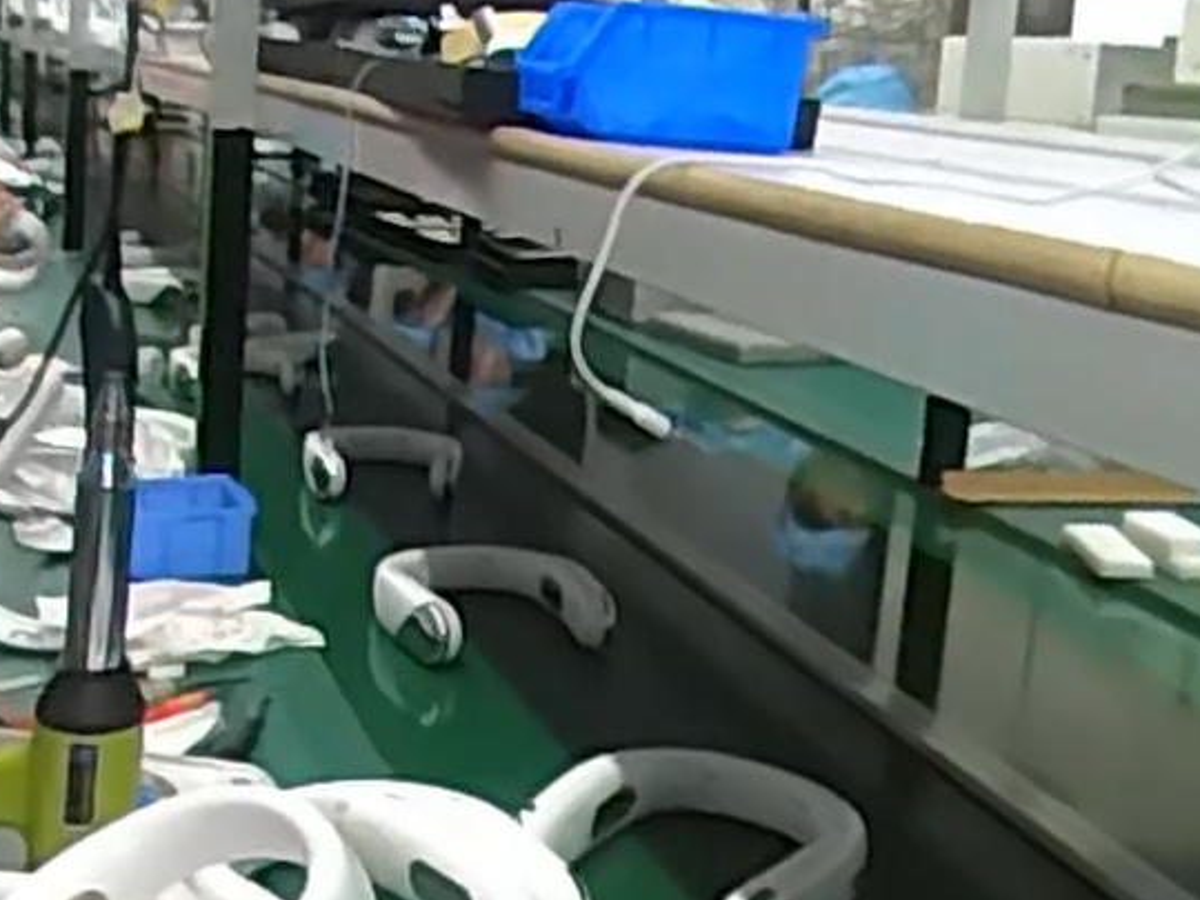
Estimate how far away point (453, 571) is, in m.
1.482
